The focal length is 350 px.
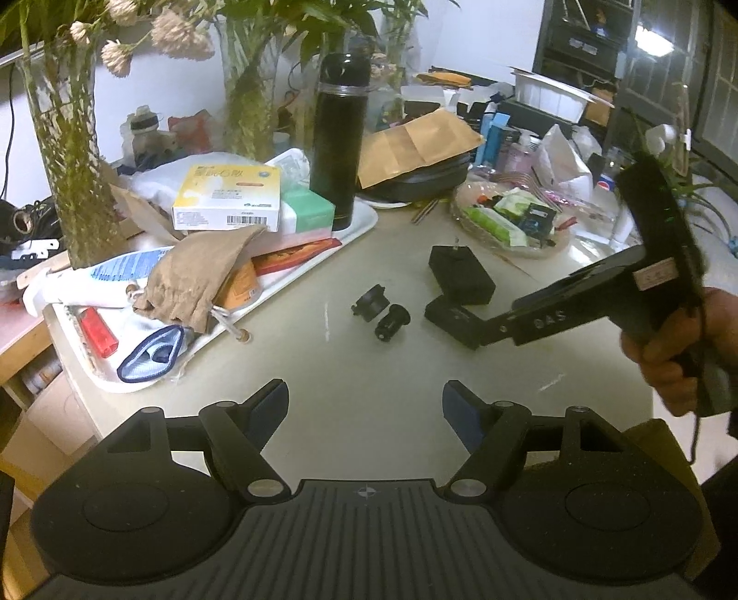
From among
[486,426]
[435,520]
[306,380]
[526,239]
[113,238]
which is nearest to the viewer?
[435,520]

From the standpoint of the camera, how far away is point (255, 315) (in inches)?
13.19

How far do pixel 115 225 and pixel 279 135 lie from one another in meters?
0.613

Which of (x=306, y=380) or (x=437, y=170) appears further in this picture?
(x=437, y=170)

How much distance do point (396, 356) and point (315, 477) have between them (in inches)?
5.48

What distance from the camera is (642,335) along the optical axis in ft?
0.572

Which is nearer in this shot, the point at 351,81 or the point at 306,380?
the point at 306,380

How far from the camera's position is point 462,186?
0.584 m

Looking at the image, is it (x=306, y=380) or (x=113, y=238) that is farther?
(x=113, y=238)

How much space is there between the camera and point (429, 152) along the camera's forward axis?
0.476 meters

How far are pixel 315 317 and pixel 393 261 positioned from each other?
14.2 cm

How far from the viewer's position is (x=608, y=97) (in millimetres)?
908

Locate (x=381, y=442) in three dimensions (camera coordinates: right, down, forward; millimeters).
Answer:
(13, 105, 252)

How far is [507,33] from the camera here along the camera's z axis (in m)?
0.969

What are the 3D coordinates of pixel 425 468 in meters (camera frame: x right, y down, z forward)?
(0.046, 0.122, 0.237)

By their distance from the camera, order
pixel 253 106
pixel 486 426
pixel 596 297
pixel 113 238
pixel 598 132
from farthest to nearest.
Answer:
1. pixel 598 132
2. pixel 253 106
3. pixel 113 238
4. pixel 596 297
5. pixel 486 426

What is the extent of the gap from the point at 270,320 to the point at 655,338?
0.332 m

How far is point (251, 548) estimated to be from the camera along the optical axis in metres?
0.043

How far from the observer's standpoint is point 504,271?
0.451 metres

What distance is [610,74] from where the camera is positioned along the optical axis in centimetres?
81.6

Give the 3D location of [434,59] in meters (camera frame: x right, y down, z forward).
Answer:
(0.307, -1.094, 1.205)

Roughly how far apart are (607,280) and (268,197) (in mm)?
310

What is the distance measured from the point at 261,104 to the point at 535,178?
0.644 meters
